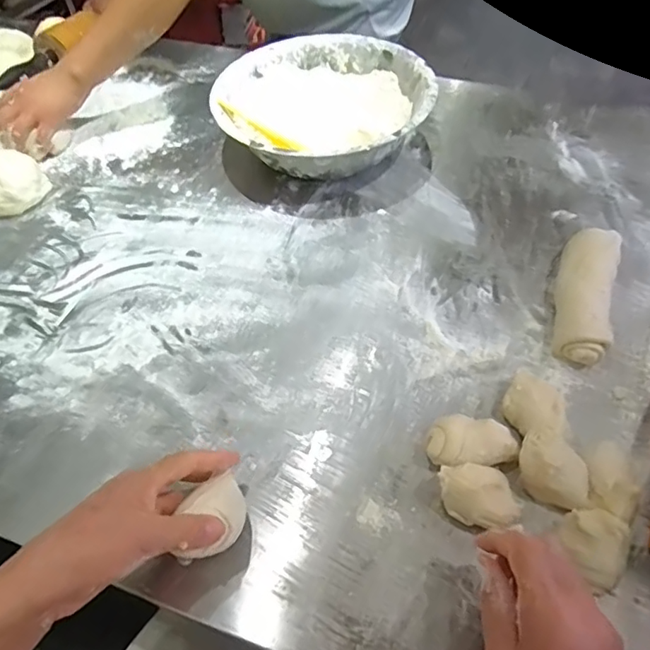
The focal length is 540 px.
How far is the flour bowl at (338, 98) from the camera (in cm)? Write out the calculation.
Endpoints: (209, 104), (435, 104)
True span ≈ 30.4 cm
Span in the image = 435 - 209 = 226 px
Depth = focal length × true span / span in the image = 540 × 30.4 / 226 = 72.6 cm
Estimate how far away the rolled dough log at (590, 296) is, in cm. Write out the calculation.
Endpoints: (590, 228), (578, 365)
True span ≈ 14.2 cm
Span in the image = √((590 - 578)² + (365 - 228)²) = 138 px
Depth = focal length × true span / span in the image = 540 × 14.2 / 138 = 55.6 cm
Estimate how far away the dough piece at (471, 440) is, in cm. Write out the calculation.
Endpoints: (425, 442), (518, 443)
True span ≈ 8.0 cm
Span in the image = √((518 - 425)² + (443 - 442)²) = 93 px
Depth = focal length × true span / span in the image = 540 × 8.0 / 93 = 46.5 cm
